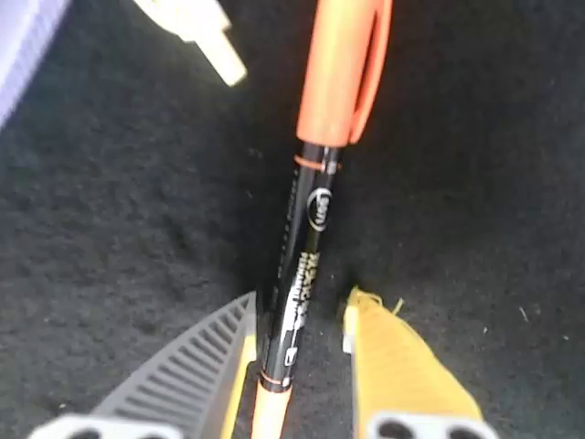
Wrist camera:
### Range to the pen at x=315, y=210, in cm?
11cm

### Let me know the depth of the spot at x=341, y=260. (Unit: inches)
5in

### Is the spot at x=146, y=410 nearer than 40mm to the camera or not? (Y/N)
N

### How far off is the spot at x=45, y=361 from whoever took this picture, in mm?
147mm

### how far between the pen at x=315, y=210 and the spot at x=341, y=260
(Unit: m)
0.03m

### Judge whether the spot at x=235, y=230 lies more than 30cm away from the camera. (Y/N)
N

